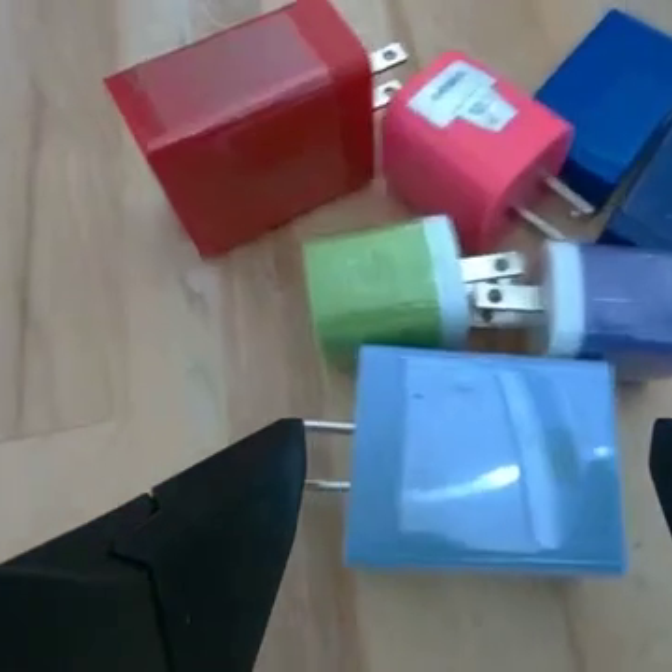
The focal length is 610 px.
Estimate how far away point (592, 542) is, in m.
0.113
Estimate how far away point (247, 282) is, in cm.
16.0
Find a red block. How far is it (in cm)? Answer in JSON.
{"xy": [239, 139], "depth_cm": 13.0}
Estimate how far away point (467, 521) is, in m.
0.113
